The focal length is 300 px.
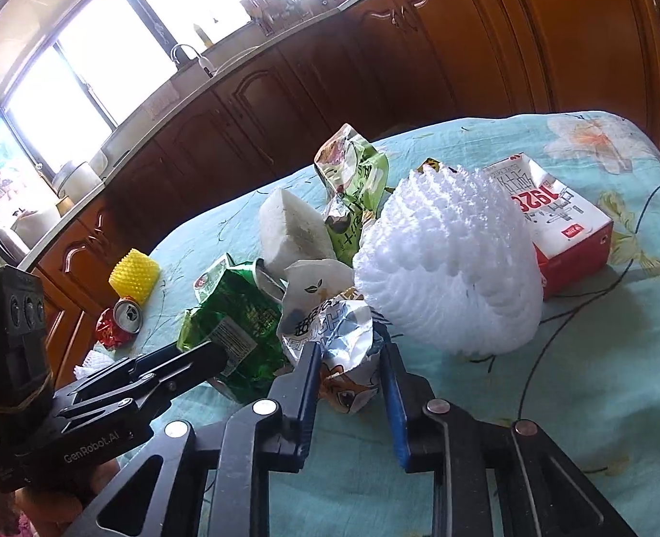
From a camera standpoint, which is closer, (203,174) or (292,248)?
(292,248)

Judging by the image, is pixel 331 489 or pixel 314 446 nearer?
pixel 331 489

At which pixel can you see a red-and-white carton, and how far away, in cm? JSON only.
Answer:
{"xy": [563, 223], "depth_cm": 10.5}

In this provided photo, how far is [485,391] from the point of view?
11.1 cm

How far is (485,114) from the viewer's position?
2.667 feet

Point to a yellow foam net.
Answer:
[135, 276]

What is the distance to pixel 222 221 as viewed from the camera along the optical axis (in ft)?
1.464

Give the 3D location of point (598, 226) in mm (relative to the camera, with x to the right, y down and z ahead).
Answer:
(119, -20, 92)

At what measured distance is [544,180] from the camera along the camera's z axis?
12.7cm

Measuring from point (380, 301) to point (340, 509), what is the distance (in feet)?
0.334

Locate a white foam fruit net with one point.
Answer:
(452, 271)

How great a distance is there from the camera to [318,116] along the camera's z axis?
1316 mm

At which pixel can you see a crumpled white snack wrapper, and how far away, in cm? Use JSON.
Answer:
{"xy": [332, 324], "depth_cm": 11.6}

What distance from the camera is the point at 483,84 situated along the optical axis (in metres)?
0.710

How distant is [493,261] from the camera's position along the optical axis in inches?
3.46

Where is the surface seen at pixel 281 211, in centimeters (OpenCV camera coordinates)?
(-3.3, -3.8, 19.9)

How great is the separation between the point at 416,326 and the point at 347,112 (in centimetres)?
146.3

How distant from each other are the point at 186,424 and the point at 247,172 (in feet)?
4.831

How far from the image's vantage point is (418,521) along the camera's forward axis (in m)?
0.086

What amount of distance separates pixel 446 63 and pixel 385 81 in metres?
0.489

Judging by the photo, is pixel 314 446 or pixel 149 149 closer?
pixel 314 446
